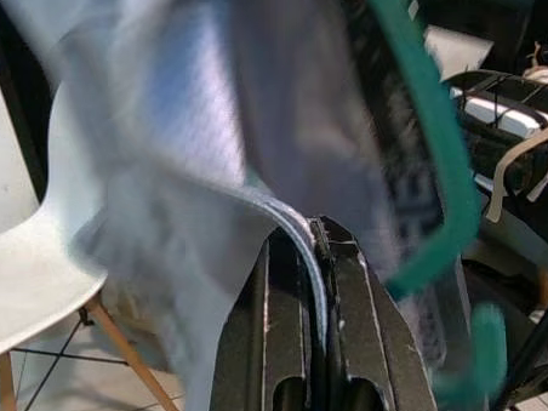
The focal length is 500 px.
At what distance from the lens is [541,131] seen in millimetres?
688

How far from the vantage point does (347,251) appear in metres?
0.084

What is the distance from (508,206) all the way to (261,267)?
728 mm

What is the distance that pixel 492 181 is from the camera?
2.349 ft

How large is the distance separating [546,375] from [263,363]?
779 mm

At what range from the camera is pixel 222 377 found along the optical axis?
7.1 cm

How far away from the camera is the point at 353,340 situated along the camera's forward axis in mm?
70

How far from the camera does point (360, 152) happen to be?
0.410 feet

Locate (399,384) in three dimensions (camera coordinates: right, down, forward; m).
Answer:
(0.017, 0.024, 0.067)

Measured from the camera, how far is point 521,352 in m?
0.683

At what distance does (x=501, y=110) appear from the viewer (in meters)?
0.735

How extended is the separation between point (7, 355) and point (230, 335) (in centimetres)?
97.7

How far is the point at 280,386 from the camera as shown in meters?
0.067

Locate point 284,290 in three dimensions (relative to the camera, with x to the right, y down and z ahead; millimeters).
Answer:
(2, 13, 79)

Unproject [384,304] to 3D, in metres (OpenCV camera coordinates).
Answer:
(0.017, 0.015, 0.078)

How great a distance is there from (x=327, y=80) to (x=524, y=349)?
684mm
